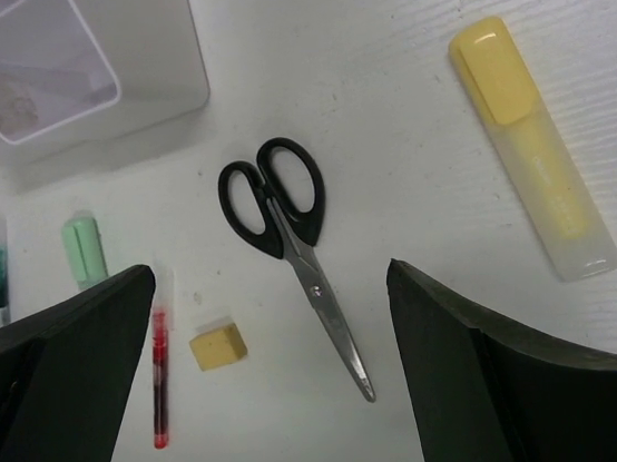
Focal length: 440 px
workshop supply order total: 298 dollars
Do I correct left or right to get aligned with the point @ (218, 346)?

Pretty sure it's left.

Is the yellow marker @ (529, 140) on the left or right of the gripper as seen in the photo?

Pretty sure it's right.

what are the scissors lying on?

a pale tabletop

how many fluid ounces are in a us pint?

there are 16 fluid ounces in a us pint.

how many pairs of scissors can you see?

there's one pair of scissors.

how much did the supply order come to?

298 dollars

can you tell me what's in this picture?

a gripper's two dark fingers reach over a pale table with black-handled scissors, a small yellowish block, a red pen-like item, a long yellow item with a clear-looking end, and part of a white container.

